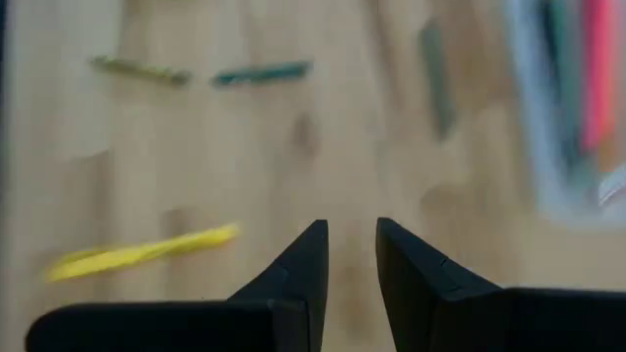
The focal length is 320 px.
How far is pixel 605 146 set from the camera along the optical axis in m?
0.203

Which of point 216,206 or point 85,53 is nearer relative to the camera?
point 216,206

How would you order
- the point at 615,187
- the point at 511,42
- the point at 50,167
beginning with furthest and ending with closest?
the point at 50,167, the point at 511,42, the point at 615,187

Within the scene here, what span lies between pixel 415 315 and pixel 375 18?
232 millimetres

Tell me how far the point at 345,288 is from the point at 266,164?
10.1 centimetres

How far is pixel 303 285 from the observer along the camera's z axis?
0.063m

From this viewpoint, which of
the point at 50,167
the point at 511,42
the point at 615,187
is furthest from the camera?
the point at 50,167

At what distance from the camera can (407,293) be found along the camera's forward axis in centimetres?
7.3

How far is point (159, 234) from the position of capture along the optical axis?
0.232m

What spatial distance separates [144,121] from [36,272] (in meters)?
0.135

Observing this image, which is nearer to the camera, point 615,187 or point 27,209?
point 615,187

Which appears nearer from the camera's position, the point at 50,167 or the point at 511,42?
the point at 511,42

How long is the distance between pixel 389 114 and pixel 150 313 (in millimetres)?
214

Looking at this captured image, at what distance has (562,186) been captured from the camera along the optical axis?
0.203 metres

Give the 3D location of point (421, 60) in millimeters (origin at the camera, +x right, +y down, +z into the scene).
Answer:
(79, -84, 233)

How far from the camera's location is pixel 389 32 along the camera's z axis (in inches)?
9.45

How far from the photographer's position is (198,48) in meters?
0.258

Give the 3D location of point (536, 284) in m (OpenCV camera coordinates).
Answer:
(0.139, 0.067, 0.195)

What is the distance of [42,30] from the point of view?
28.3cm

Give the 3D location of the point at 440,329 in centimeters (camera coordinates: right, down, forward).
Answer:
(2.3, 2.8, 5.7)

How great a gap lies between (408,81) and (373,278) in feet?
0.458

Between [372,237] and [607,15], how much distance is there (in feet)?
0.739

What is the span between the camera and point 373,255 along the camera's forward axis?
211 mm
